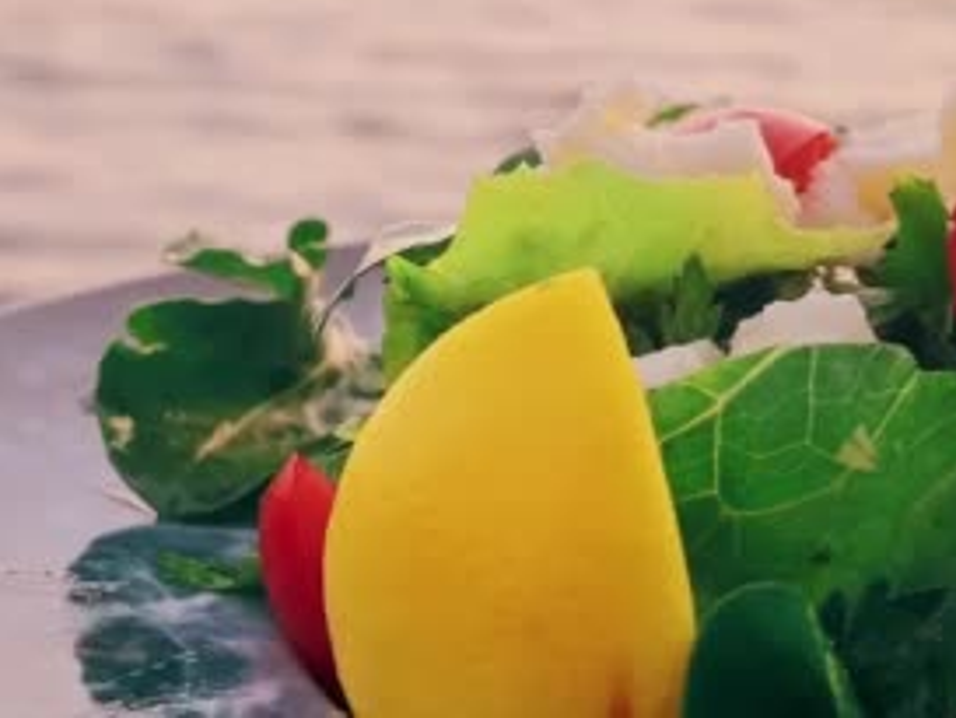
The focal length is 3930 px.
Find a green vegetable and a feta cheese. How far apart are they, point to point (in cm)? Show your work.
Green vegetable: pixel (607, 243), depth ≈ 55.0 cm
Feta cheese: pixel (660, 145), depth ≈ 56.1 cm
Difference across the image ≈ 1.6 cm
Depth difference = 56.1 − 55.0 = 1.1 cm
Distance = √(difference across the image² + depth difference²) = √(1.6² + 1.1²) = 1.9 cm
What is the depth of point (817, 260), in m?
0.55
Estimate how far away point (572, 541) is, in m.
0.47
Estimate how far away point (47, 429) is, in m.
0.59
